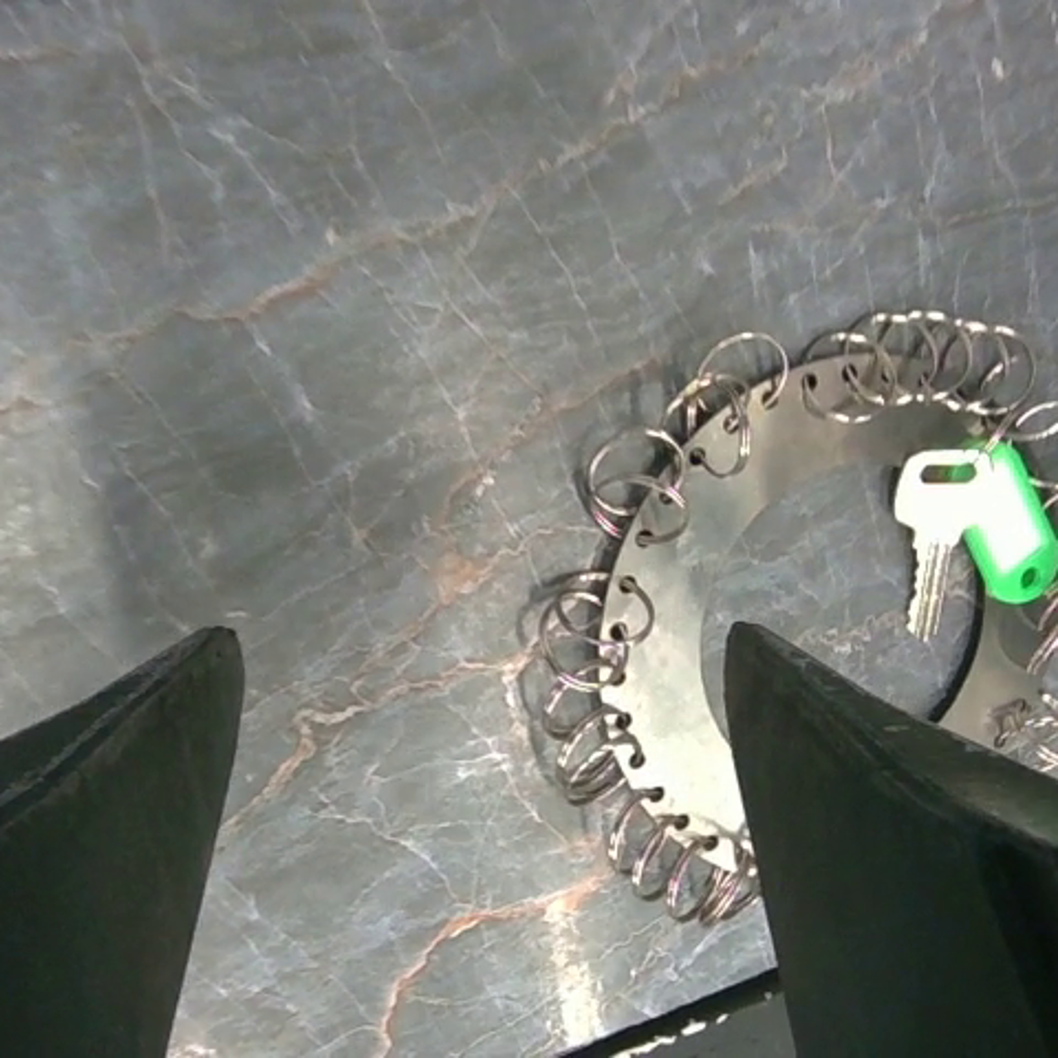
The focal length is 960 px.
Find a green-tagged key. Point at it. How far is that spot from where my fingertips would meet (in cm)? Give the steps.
Where the fingertips would meet: at (478, 651), depth ~ 14.9 cm
Green-tagged key: at (1010, 541), depth ~ 25.0 cm
Forward = object depth - fingertip depth = 25.0 - 14.9 = 10.1 cm
Right of the fingertips ~ 13.9 cm
Down from the fingertips ~ -1.6 cm
Distance = sqrt(forward**2 + right**2 + down**2) = sqrt(10.1**2 + 13.9**2 + (-1.6)**2) = 17.3 cm
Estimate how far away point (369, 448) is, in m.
0.20
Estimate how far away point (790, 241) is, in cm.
22.4
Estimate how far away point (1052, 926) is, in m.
0.06
